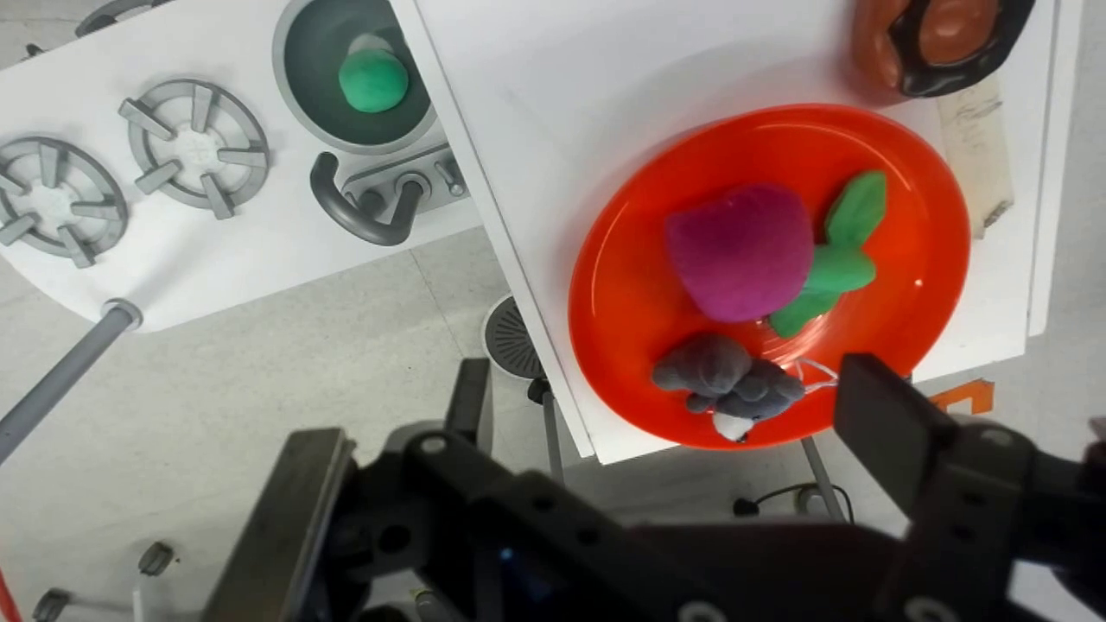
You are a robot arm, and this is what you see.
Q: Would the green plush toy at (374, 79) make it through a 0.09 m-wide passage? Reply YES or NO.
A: YES
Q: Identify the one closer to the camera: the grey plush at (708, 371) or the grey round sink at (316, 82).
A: grey plush
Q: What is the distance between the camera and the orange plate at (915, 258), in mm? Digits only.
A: 301
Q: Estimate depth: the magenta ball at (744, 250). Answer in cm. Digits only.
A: 25.4
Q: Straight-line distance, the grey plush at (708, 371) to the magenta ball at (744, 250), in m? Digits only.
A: 0.068
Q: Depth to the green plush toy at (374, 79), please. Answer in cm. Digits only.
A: 56.7
